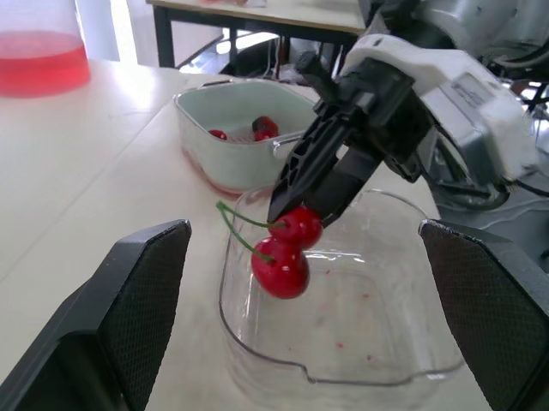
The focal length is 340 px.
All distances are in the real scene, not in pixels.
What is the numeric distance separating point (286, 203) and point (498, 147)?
9.8 cm

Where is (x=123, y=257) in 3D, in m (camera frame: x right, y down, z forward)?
(-0.032, 0.011, 0.070)

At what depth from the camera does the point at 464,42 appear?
0.574ft

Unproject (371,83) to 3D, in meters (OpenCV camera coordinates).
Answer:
(0.047, -0.060, 0.165)

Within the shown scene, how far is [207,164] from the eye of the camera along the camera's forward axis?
0.348 m

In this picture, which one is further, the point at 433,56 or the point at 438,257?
the point at 433,56

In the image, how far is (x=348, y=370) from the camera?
230 millimetres

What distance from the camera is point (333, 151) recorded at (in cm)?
17.2

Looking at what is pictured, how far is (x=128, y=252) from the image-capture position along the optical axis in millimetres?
71

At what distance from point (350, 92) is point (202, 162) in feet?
0.724

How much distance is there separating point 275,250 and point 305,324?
93 mm

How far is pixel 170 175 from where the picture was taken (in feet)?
1.284

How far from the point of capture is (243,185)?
35.0 cm

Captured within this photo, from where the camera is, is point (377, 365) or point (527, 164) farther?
point (377, 365)

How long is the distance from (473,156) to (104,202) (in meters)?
0.334

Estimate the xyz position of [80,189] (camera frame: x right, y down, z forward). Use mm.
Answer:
(-211, -18, 360)

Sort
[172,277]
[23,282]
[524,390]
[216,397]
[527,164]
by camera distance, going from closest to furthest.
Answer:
1. [524,390]
2. [172,277]
3. [527,164]
4. [216,397]
5. [23,282]

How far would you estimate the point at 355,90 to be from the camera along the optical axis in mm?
167

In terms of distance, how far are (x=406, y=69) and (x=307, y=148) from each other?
6.0 cm

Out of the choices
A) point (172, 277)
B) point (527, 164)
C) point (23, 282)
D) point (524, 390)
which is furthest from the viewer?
point (23, 282)

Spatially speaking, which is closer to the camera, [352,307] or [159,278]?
[159,278]

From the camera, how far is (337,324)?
0.257 m
